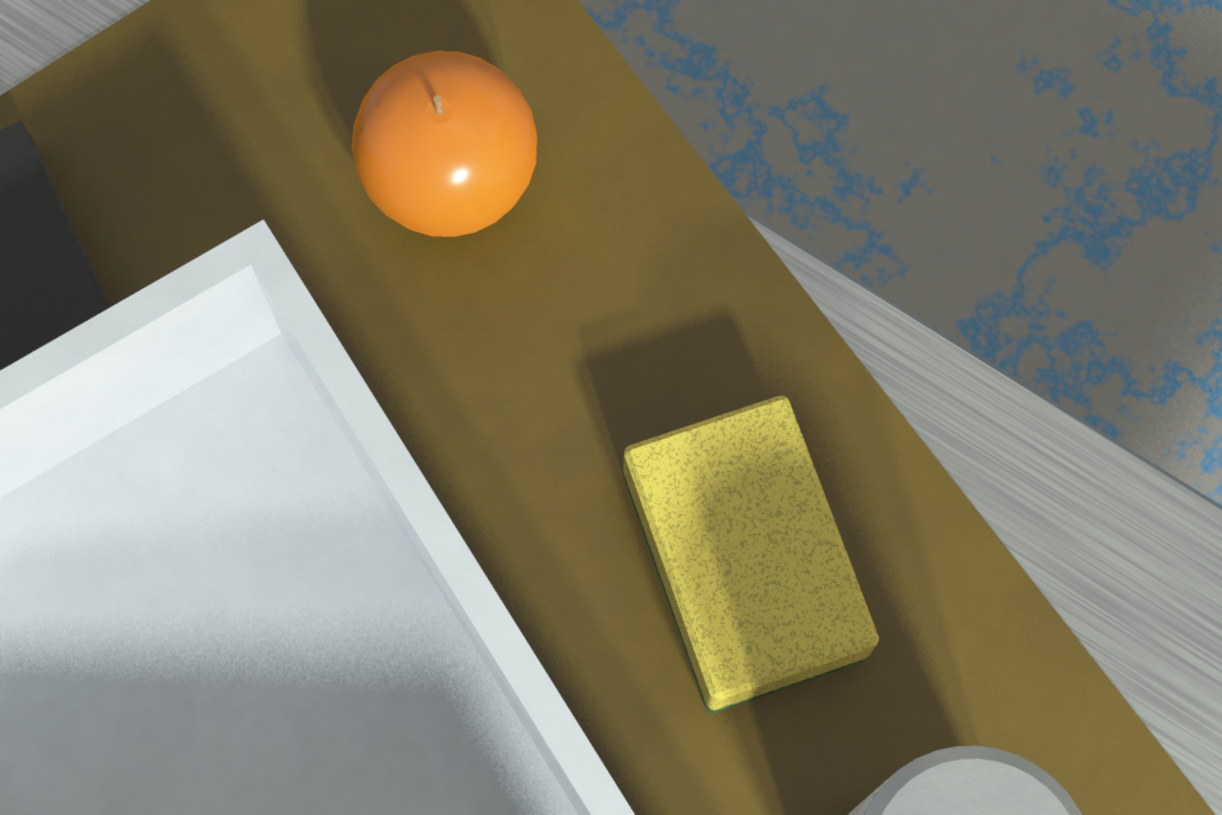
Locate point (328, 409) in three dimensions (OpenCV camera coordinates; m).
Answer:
(-0.095, 0.001, 0.769)

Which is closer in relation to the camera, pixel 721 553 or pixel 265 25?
pixel 721 553

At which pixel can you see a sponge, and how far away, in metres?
[748,553], 0.730 metres

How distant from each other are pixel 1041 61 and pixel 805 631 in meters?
0.893

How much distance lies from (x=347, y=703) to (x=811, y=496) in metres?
0.165

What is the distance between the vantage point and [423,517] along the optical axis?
68.9 centimetres

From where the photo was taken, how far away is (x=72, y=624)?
2.468 ft

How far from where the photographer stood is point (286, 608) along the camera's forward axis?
754 millimetres

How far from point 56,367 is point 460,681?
16.5 centimetres

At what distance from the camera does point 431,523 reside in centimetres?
68.8

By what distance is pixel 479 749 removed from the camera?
2.435 ft

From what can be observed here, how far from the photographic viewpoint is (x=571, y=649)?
2.474 ft

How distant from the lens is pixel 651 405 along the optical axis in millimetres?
776

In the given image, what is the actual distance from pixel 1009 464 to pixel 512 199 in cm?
19.0

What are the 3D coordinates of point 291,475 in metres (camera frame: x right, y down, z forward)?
(-0.107, 0.023, 0.766)

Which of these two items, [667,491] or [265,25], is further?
[265,25]

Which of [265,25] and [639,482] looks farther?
[265,25]

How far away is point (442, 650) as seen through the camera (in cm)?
75.1
